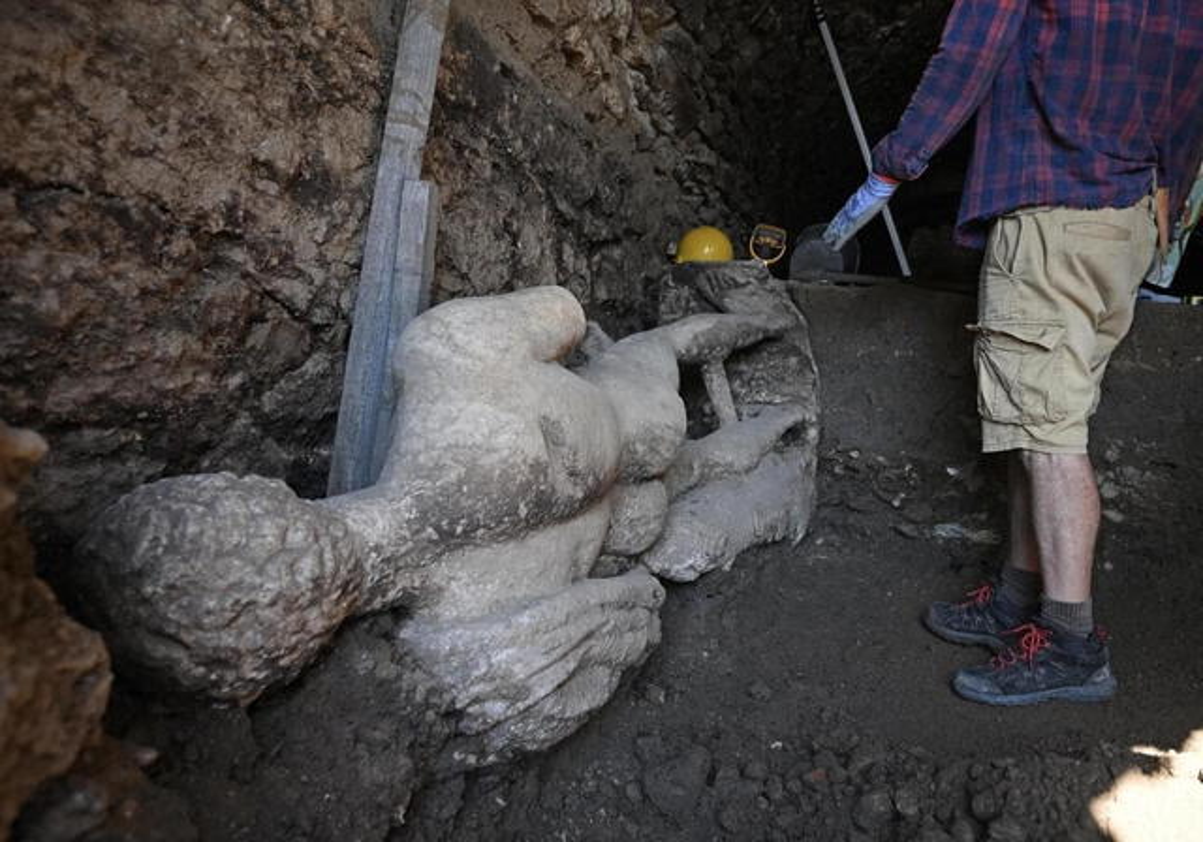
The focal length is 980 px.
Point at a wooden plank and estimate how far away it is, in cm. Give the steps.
Pixel: (405, 301)
Opposite edges: (374, 478), (423, 181)
Apparent size = √((423 - 374)² + (478 - 181)²) = 301 px
Actual size ≈ 57.1 cm
Depth = focal length · actual size / apparent size = 980 · 57.1 / 301 = 185.9 cm
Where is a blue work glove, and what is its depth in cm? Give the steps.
Pixel: (859, 209)
Opposite edges: (828, 243), (890, 179)
Apparent size = √((890 - 828)² + (243 - 179)²) = 89 px
Actual size ≈ 19.9 cm
Depth = focal length · actual size / apparent size = 980 · 19.9 / 89 = 219.1 cm
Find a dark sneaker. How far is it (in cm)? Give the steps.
Pixel: (1042, 670)
Opposite edges: (953, 681), (1109, 662)
Apparent size = √((1109 - 953)² + (681 - 662)²) = 157 px
Actual size ≈ 31.1 cm
Depth = focal length · actual size / apparent size = 980 · 31.1 / 157 = 194.1 cm
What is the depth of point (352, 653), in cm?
142.7
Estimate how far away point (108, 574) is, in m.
1.22
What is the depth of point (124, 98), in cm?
148.9
